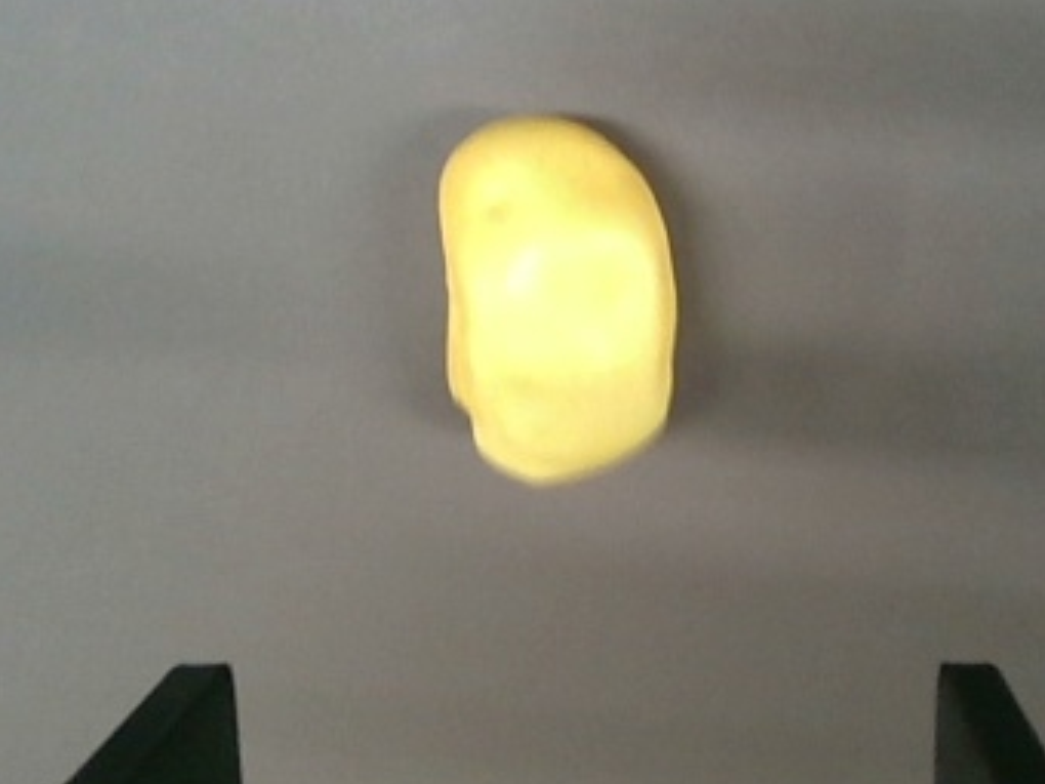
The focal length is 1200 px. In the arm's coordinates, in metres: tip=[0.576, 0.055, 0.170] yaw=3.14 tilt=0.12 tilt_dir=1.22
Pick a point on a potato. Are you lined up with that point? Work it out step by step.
Potato: at (557, 302)
Spot straight below the gripper: (642, 452)
Offset right in the picture ~ -0.017 m
Offset up in the picture ~ 0.039 m
Picture right, in the arm's axes = (cos(yaw), sin(yaw)) = (cos(3.14), sin(3.14)) = (-1.000, 0.002)
Picture up, in the arm's axes = (-sin(yaw), cos(yaw)) = (-0.002, -1.000)
Move = offset right * picture right + offset up * picture up = -0.017 * (-1.000, 0.002) + 0.039 * (-0.002, -1.000) = (0.017, -0.039) m
Target = tip + move = (0.576, 0.055) + (0.017, -0.039) = (0.593, 0.016) m
Length of the move = sqrt(0.017**2 + (-0.039)**2) = 0.043 m
Lined up (within 0.02 m)? 0.043 >= 0.02, so no
